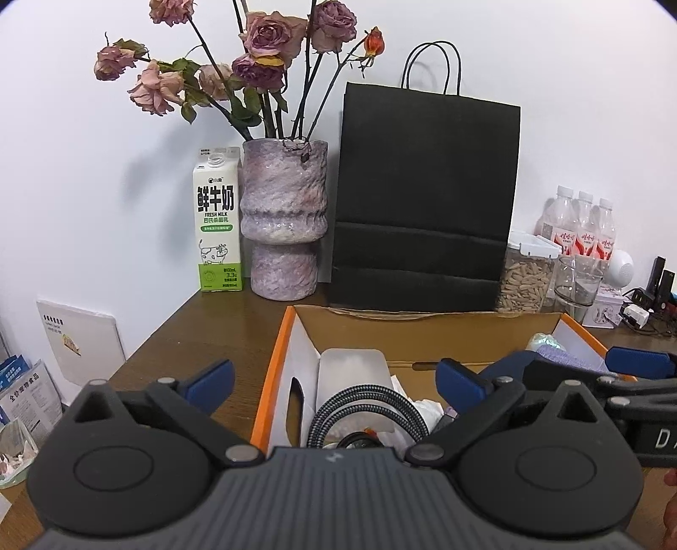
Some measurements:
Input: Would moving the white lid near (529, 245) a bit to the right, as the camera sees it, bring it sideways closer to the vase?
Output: no
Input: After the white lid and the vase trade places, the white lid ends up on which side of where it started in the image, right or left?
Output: left
